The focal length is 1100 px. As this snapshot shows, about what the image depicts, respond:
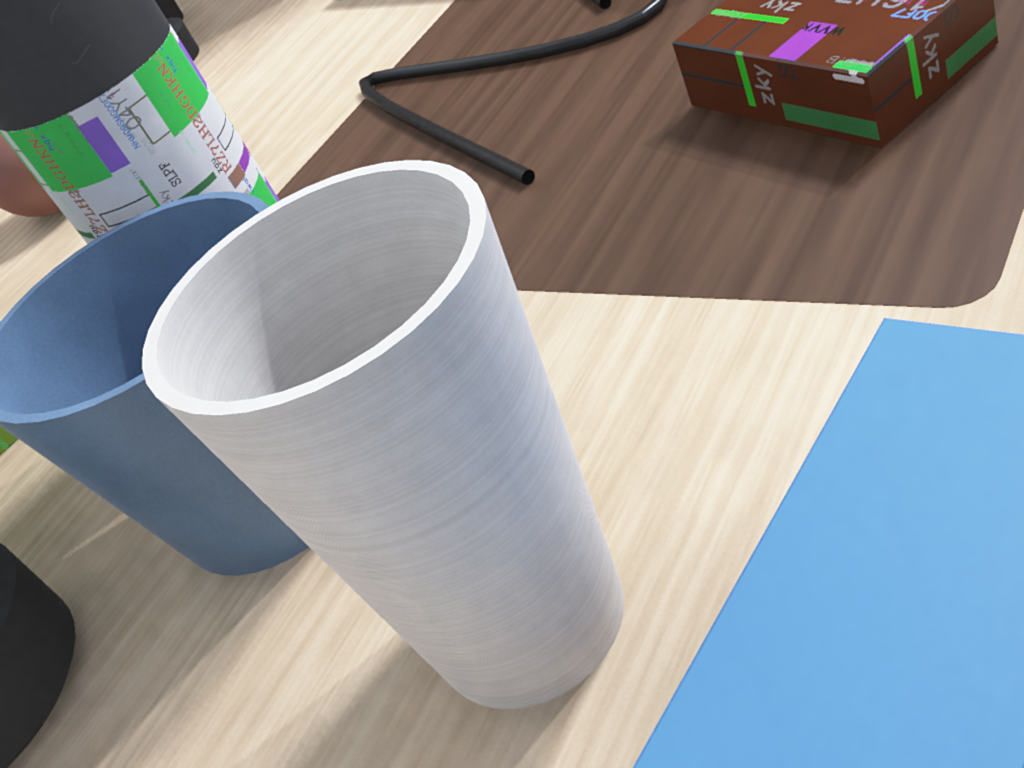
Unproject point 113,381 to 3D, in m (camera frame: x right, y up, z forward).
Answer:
(-0.121, 0.001, 0.334)

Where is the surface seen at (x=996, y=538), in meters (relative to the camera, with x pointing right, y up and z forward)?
(0.082, -0.026, 0.188)

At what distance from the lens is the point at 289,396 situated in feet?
0.577

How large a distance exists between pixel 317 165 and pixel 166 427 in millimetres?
257

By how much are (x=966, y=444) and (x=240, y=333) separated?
143mm

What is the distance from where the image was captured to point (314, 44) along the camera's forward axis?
61.8cm

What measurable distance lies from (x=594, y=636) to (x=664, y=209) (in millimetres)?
173

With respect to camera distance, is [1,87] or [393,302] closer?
[393,302]

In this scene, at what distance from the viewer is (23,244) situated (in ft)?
1.867

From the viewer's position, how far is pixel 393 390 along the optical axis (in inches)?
7.07

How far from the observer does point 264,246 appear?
0.228 m

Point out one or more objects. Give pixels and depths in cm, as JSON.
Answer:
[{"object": "cup", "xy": [402, 427], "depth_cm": 18.5}]

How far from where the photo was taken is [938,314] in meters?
0.290

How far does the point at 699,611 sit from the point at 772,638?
0.204ft

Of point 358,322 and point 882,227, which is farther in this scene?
point 882,227

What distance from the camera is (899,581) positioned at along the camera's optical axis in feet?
0.620

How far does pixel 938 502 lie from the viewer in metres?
0.197

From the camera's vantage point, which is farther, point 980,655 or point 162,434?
point 162,434
